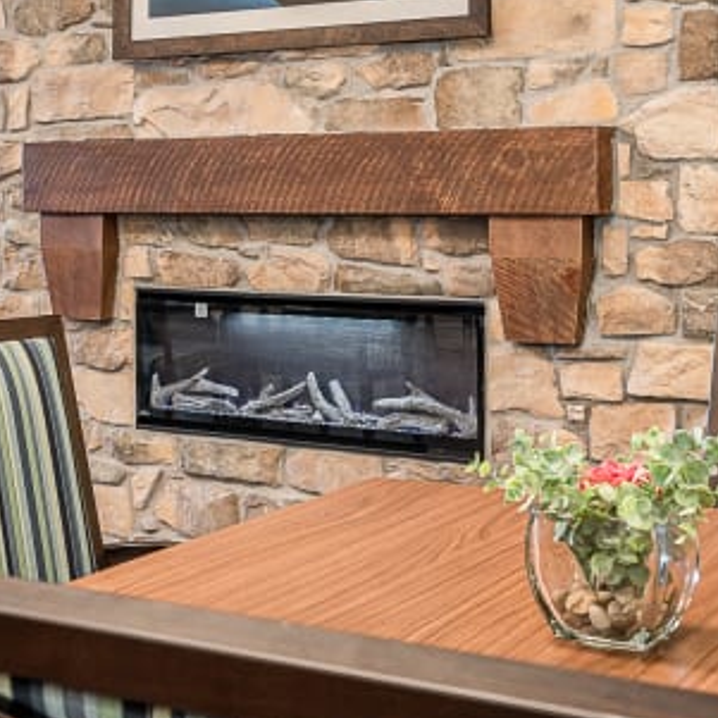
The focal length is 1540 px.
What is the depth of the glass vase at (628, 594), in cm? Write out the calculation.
Endpoints: (527, 578), (699, 578)
Real size ≈ 14.4 cm
Size in the image = 699 - 527 = 172 px
Depth = focal length × real size / size in the image = 1540 × 14.4 / 172 = 128.9 cm
